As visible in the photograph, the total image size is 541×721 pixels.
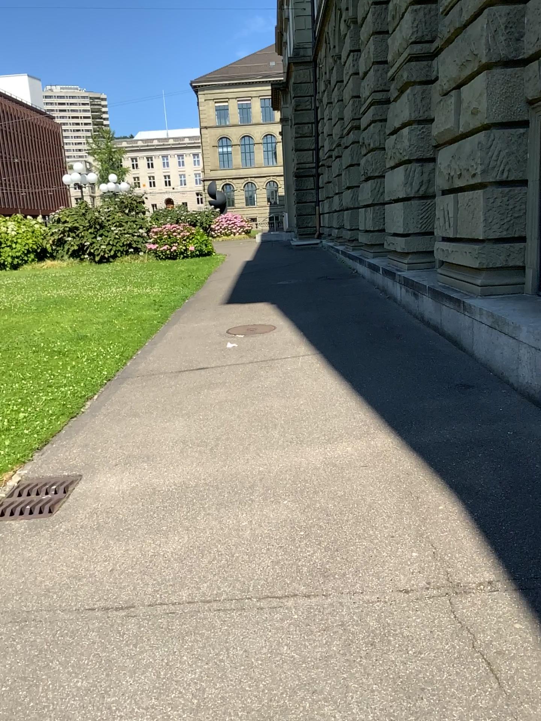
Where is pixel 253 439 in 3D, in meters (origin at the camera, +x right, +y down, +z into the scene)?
(-0.11, 0.59, 4.08)

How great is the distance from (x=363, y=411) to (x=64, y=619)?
8.73 feet

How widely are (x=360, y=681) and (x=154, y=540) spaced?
4.25 feet

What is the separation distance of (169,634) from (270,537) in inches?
29.0

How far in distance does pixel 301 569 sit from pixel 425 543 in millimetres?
568

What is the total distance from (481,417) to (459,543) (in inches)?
64.9

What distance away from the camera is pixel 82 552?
2.85 m

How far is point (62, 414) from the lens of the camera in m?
4.81

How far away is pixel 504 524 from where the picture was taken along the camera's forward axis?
2715mm

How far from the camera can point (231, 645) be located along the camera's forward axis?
2.13m

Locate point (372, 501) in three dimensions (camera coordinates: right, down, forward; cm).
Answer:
(53, 77, 310)

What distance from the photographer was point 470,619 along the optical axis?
2143 millimetres

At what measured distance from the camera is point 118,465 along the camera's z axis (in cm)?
384

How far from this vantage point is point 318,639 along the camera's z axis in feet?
6.98

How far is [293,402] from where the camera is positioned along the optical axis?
4715mm

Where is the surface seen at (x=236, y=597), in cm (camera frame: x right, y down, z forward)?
(-13, 98, 240)

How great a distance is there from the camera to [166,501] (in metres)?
3.28

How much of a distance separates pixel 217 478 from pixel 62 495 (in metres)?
0.91
